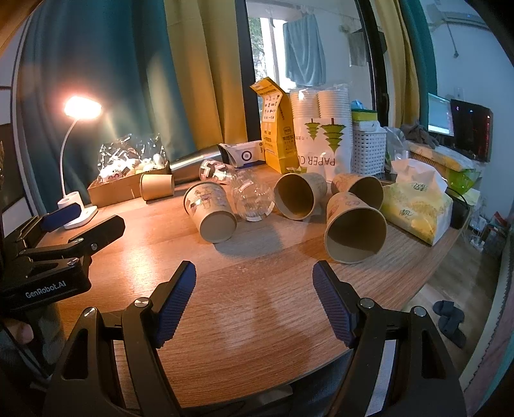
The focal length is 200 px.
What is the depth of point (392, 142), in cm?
38.6
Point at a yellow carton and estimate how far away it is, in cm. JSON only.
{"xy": [277, 131], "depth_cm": 46.8}
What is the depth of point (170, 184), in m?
0.447
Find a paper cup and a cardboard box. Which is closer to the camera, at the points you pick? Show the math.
Paper cup: pixel (206, 201), depth ≈ 26.9 cm
Cardboard box: pixel (120, 190), depth ≈ 46.2 cm
Depths: 26.9 < 46.2
Closer to the camera: paper cup
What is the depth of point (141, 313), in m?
0.064
